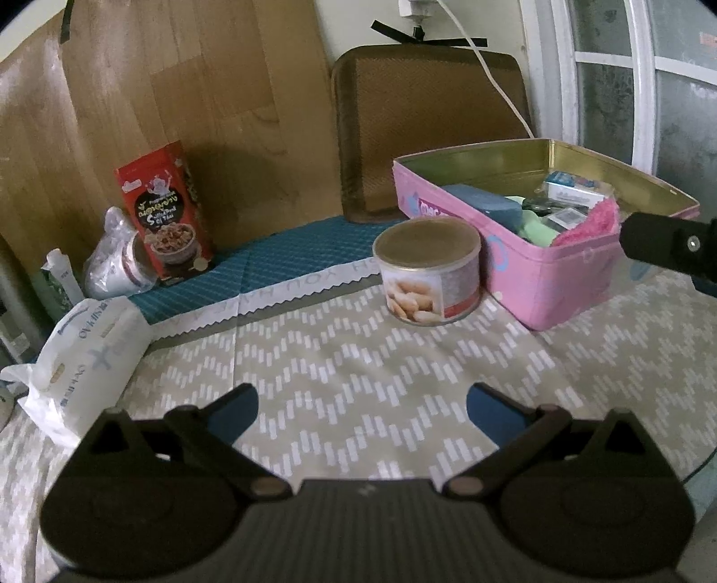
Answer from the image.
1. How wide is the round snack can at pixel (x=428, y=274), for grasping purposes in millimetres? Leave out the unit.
74
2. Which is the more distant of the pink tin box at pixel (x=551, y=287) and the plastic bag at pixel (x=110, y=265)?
plastic bag
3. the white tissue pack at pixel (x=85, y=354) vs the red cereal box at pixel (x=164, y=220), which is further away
red cereal box
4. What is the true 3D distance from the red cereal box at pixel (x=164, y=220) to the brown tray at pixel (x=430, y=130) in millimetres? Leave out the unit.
420
